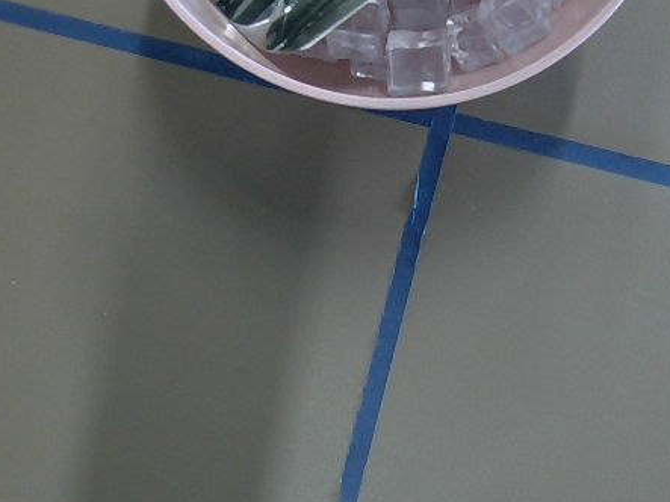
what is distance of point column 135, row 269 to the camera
Approximately 34.1cm.
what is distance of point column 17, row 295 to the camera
Approximately 34.5cm.
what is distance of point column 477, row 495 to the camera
Approximately 33.8cm.
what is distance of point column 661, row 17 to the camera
Approximately 32.3cm.
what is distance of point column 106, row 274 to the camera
Approximately 34.2cm.
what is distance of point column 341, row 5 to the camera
Approximately 26.0cm.
